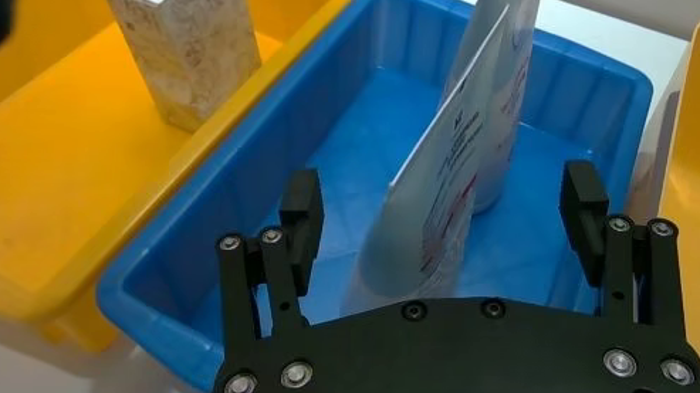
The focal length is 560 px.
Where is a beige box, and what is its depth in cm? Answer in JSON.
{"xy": [178, 3], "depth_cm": 26.4}
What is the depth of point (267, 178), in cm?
28.4
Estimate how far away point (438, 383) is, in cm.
10.3
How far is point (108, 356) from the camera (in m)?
0.253
